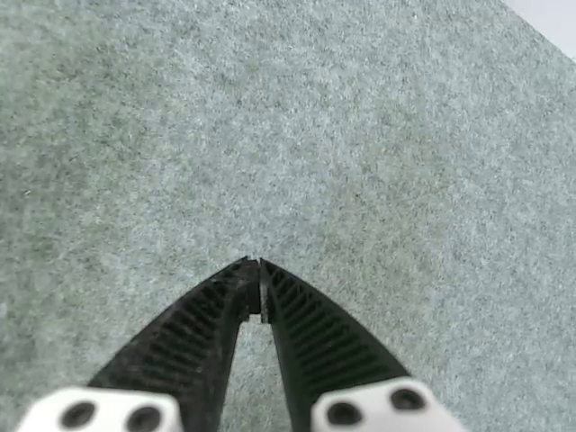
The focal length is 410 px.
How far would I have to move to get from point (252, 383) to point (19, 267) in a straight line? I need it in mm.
Close to 131 mm.
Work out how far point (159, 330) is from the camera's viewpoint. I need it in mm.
It's roughly 97 mm from the lens.
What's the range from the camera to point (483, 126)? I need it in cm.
The camera is 29.7 cm from point (483, 126).
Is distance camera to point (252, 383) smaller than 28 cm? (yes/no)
Yes.
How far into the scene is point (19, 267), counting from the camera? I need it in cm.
I'd say 18.7 cm.
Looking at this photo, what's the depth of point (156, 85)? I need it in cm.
Maybe 21.0 cm.
